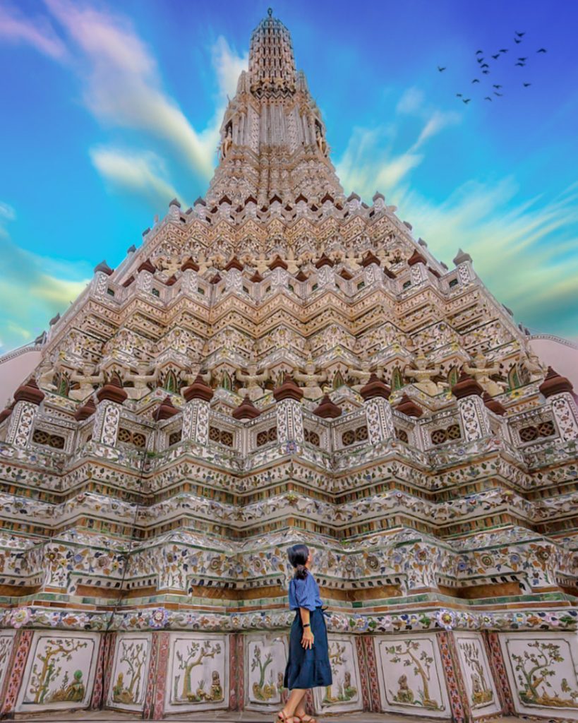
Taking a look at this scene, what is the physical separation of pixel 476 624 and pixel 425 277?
9.48m

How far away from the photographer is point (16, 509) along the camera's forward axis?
21.5 feet

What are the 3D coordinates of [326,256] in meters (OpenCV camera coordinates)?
(1.26, -3.54, 16.02)

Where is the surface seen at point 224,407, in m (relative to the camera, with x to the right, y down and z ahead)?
(-1.24, 0.88, 9.17)

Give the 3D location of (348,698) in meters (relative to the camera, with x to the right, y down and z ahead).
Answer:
(0.63, 3.60, 5.06)

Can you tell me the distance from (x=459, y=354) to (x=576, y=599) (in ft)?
19.2

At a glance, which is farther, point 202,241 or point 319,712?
point 202,241

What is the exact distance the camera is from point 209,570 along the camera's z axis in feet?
19.6

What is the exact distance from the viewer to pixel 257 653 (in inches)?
212

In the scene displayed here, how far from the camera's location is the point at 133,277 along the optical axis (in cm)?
1485

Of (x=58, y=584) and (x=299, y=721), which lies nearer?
(x=299, y=721)

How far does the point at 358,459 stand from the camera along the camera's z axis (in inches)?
284

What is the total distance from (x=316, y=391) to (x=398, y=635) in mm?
5772

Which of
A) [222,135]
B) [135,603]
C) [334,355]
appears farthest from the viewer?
[222,135]

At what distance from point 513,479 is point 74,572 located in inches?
232

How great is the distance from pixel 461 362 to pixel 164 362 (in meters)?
6.46

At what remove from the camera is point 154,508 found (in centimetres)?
690

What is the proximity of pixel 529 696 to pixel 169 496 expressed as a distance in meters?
4.95

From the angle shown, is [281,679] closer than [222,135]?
Yes

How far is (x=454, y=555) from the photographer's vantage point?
601 cm

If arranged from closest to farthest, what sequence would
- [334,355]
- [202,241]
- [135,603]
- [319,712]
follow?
[319,712]
[135,603]
[334,355]
[202,241]

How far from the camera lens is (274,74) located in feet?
109

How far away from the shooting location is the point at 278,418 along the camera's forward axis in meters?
7.48
